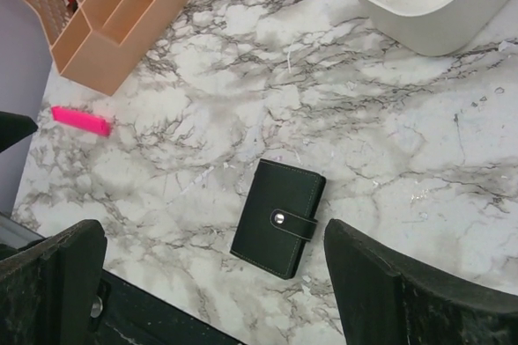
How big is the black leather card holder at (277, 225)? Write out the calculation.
True span ≈ 10.3 cm
Edges: (262, 268), (296, 168)
Apparent span = √((296 − 262)² + (268 − 168)²) = 106 px
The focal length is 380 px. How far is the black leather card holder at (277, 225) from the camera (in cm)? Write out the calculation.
Depth = focal length × true span / apparent span = 380 × 10.3 / 106 = 36.9 cm
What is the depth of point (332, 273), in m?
0.140
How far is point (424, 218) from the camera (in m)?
0.312
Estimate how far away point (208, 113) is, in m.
0.473
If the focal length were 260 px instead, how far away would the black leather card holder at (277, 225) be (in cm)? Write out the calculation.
Depth = focal length × true span / apparent span = 260 × 10.3 / 106 = 25.3 cm
